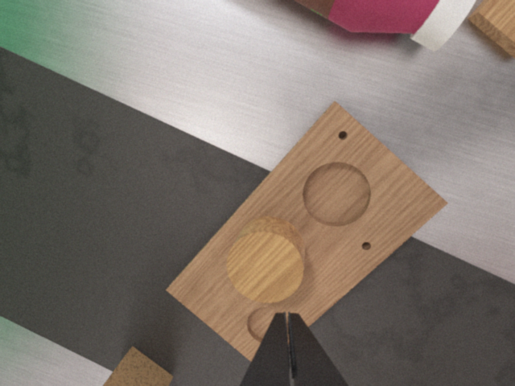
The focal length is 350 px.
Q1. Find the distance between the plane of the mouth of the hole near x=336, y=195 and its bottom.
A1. 0.8cm

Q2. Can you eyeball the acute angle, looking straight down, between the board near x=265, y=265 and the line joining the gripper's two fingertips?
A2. 50°

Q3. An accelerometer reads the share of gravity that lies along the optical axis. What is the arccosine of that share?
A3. 17°

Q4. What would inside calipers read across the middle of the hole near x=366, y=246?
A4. 0.5cm

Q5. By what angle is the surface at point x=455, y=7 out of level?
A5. 2°

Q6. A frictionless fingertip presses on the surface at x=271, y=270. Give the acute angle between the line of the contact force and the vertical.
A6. 0°

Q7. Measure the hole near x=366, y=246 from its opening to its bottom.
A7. 1.1cm

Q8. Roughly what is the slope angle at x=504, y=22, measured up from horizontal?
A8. 0°

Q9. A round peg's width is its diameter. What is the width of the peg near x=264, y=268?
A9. 4.3cm

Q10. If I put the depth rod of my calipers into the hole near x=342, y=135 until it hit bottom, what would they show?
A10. 0.9cm

